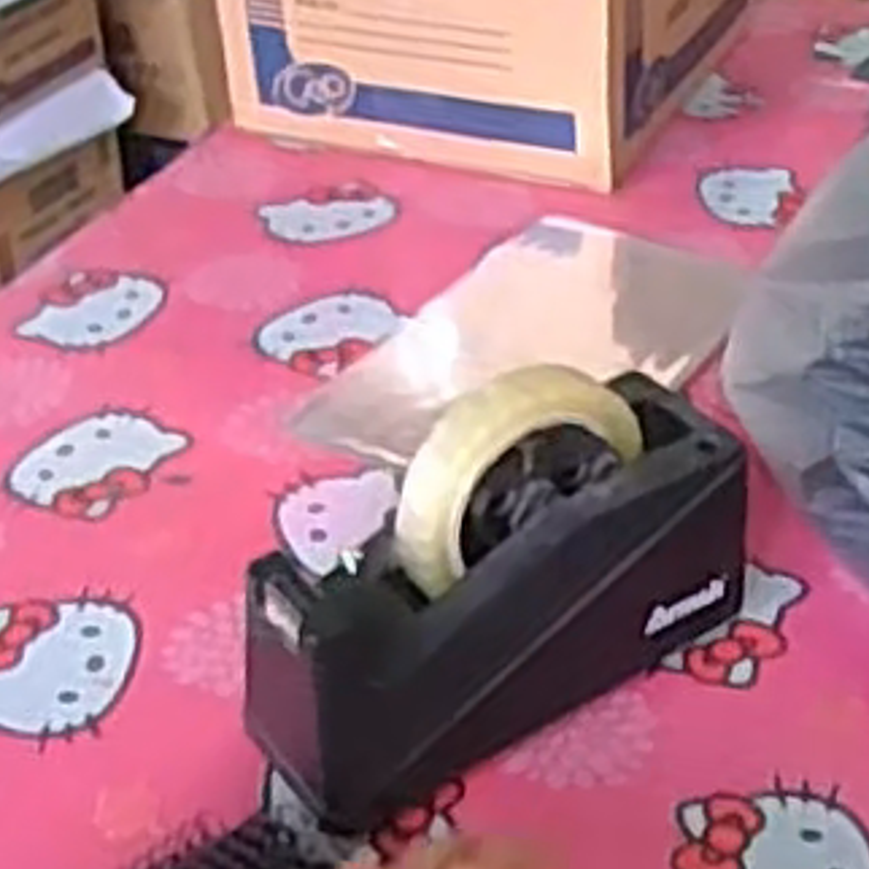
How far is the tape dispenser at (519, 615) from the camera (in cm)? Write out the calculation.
Endpoints: (248, 737), (742, 446)
Real size ~ 22.6 cm
Size in pixels = sqrt((742 - 248)**2 + (737 - 446)**2) = 573 px
Focal length ~ 1660 px
Depth = focal length * real size / size in pixels = 1660 * 22.6 / 573 = 65.5 cm
